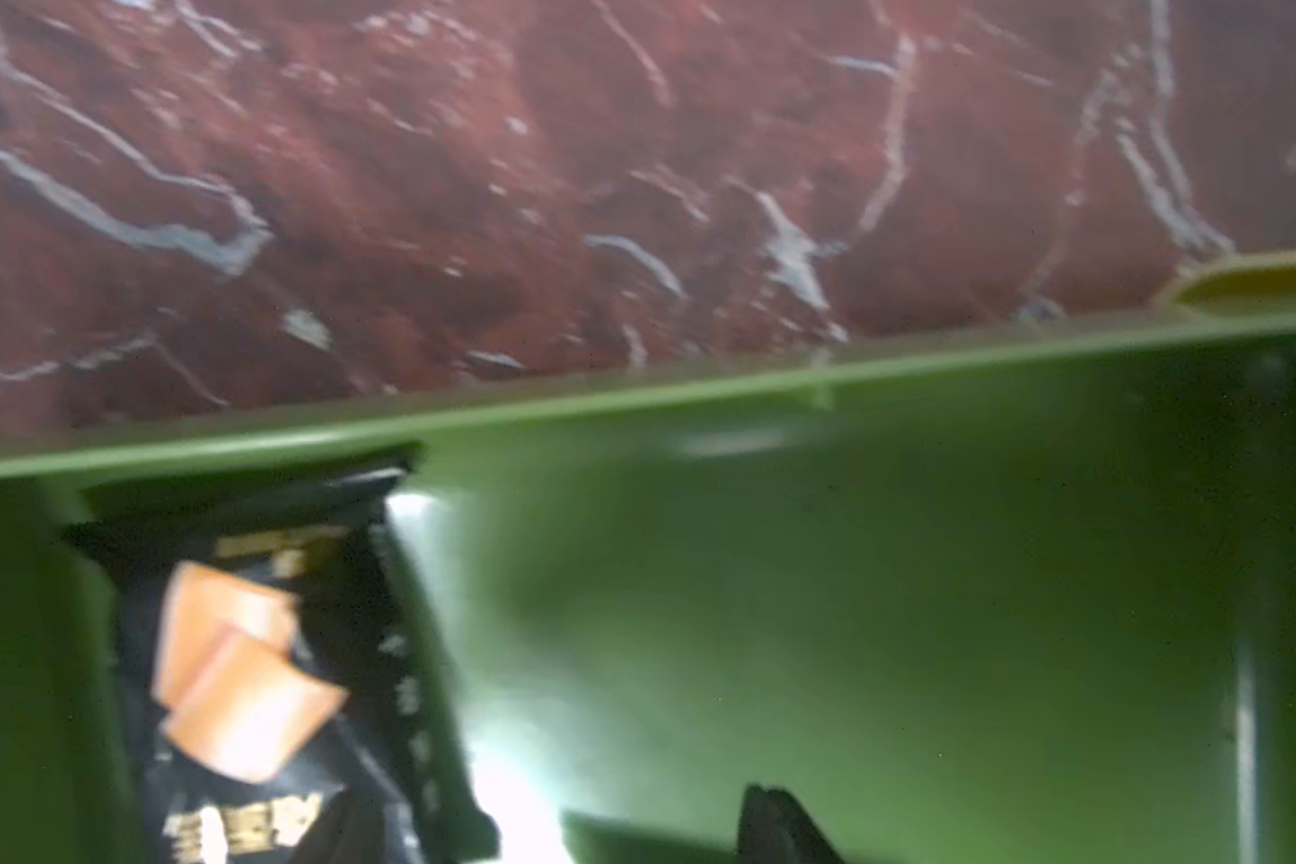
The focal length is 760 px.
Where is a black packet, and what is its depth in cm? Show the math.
Position in the image: (294, 534)
Edge pixels: (128, 765), (424, 701)
Span in the image = √((424 - 128)² + (765 - 701)²) = 303 px
Physical span ≈ 4.3 cm
Depth = focal length × physical span / span in the image = 760 × 4.3 / 303 = 10.8 cm
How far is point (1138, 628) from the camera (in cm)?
12.3
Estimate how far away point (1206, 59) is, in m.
0.12
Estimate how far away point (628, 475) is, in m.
0.12
